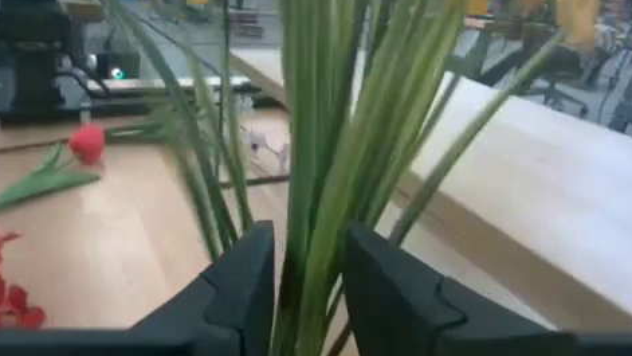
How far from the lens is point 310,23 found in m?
0.102

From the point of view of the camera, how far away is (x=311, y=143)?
108 millimetres

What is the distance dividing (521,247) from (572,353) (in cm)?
14.5

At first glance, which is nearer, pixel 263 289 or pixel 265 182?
pixel 263 289

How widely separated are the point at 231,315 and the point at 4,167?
483 millimetres

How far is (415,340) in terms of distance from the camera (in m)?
0.068

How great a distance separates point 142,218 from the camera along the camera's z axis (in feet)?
1.280

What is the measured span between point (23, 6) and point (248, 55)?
307mm

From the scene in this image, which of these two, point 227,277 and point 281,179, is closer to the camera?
point 227,277

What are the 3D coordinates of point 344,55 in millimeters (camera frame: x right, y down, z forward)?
(6, -29, 104)

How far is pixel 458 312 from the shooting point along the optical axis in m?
0.065

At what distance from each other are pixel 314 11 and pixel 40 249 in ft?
1.082

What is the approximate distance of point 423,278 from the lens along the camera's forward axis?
75 millimetres

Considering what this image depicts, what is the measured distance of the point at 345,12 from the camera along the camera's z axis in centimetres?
10.2

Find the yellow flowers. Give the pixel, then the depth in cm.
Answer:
[311, 89], 10.6 cm

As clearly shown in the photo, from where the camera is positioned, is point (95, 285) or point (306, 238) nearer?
point (306, 238)

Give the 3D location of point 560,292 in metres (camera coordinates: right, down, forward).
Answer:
(0.086, 0.040, 0.163)

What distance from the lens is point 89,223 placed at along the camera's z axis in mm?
368
